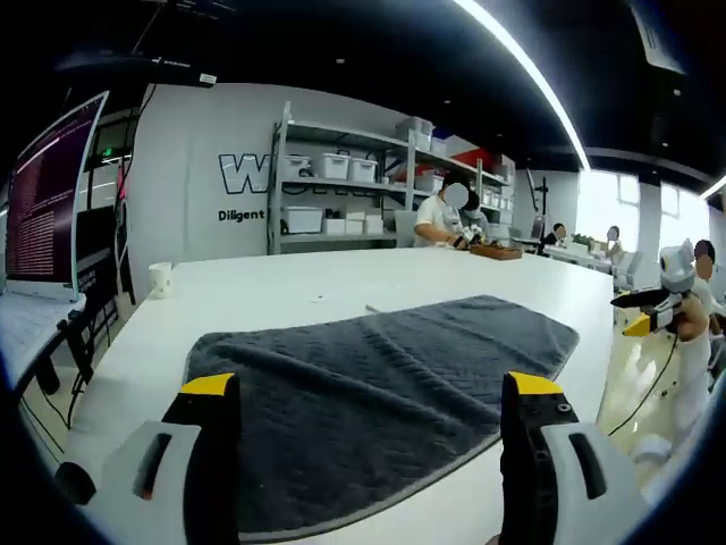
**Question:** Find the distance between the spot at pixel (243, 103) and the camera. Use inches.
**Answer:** Maybe 77.8 inches.

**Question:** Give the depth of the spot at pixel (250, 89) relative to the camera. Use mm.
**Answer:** Somewhere near 1956 millimetres.

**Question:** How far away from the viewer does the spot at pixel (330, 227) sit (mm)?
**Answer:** That's 2596 millimetres.

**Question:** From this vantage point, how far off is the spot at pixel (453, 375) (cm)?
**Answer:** Close to 28.8 centimetres.

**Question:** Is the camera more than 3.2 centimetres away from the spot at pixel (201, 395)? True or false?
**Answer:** True.

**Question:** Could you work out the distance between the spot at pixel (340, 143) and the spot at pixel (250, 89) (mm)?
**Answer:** I'd say 1381 millimetres.

